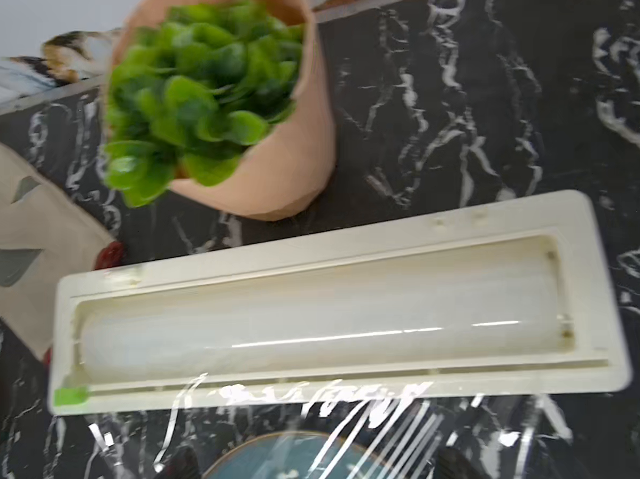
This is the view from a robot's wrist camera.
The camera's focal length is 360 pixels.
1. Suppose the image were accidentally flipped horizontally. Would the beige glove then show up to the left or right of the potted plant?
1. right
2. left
1.
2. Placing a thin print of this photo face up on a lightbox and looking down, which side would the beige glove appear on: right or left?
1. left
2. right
1.
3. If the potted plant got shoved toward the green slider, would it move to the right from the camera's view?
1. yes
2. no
2.
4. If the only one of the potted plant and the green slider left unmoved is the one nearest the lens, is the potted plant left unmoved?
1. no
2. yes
2.
